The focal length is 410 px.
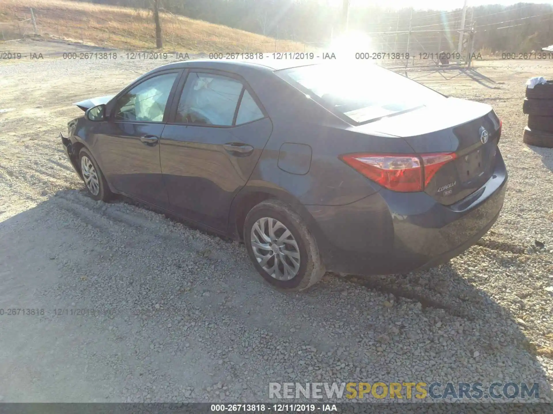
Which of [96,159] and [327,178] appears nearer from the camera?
[327,178]

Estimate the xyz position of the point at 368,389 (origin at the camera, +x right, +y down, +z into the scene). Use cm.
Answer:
(54, 108, 243)

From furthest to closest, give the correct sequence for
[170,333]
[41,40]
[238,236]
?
[41,40], [238,236], [170,333]

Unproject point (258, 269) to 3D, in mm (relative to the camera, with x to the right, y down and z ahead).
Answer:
(-146, 515, 3379)

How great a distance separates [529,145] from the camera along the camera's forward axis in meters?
6.69

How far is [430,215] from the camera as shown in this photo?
101 inches

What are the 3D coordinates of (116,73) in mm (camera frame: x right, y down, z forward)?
(-7260, -6071, 18641)

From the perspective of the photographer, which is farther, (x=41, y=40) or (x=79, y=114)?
(x=41, y=40)

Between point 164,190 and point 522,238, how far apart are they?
344 centimetres

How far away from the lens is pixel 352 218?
2.68m

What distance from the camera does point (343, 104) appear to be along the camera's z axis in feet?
9.87

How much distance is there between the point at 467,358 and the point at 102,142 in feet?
13.7

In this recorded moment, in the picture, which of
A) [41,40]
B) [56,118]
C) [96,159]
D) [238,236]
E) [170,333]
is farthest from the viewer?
[41,40]

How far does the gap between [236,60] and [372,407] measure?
287 centimetres

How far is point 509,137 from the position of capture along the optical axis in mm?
7258

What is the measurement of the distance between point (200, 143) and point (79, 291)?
1607 millimetres

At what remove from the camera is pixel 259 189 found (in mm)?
3094

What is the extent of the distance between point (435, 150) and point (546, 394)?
5.03 ft

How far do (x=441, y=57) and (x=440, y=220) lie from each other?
73.4ft

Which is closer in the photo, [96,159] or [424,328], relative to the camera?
[424,328]

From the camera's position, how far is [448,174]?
2.65 metres

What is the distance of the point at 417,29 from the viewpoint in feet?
98.2

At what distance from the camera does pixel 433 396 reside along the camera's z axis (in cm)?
236
